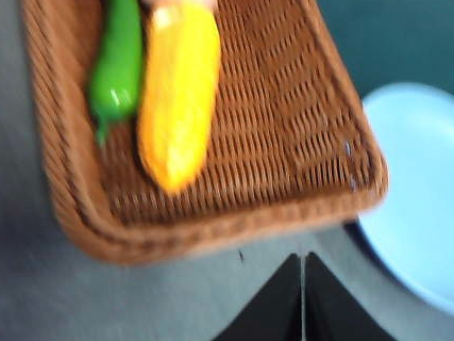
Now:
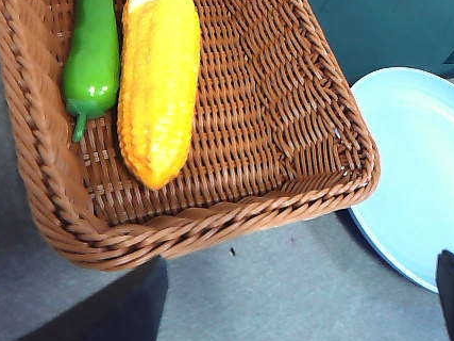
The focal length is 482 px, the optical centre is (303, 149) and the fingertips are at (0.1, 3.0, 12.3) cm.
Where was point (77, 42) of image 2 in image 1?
[103, 52]
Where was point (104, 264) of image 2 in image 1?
[119, 259]
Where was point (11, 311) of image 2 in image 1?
[26, 303]
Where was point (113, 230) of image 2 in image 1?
[128, 228]
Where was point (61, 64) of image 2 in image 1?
[86, 72]
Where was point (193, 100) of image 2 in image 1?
[210, 111]
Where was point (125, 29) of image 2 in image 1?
[149, 41]
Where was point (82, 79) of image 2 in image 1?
[106, 86]
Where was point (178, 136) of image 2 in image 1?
[194, 145]
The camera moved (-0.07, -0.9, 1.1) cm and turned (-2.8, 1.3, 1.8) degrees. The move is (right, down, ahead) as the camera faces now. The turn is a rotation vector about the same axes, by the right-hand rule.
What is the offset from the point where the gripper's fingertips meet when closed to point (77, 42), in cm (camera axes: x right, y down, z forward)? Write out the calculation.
Match in image 1: (103, 52)
Lens distortion: small, but the shift is too small to rely on once the turn is undone
Estimated depth ~ 28.2 cm
Right of the camera = (x - centre x) * depth / focal length = (77 - 303) * 28.2 / 482 = -13.2 cm
Down from the camera = (y - centre y) * depth / focal length = (42 - 149) * 28.2 / 482 = -6.3 cm
From the fingertips = (right, down, depth) - fingertips = (-13.2, -6.3, 28.2) - (0.1, 3.0, 12.3) = (-13.3, -9.3, 15.9) cm
Between the fingers? no
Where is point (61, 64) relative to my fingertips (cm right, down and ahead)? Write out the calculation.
Match in image 1: (86, 72)
Lens distortion: small, but the shift is too small to rely on once the turn is undone
Estimated depth ~ 30.0 cm
Right of the camera = (x - centre x) * depth / focal length = (61 - 303) * 30.0 / 482 = -15.1 cm
Down from the camera = (y - centre y) * depth / focal length = (64 - 149) * 30.0 / 482 = -5.3 cm
From the fingertips = (right, down, depth) - fingertips = (-15.1, -5.3, 30.0) - (0.1, 3.0, 12.3) = (-15.2, -8.3, 17.7) cm
Between the fingers? no
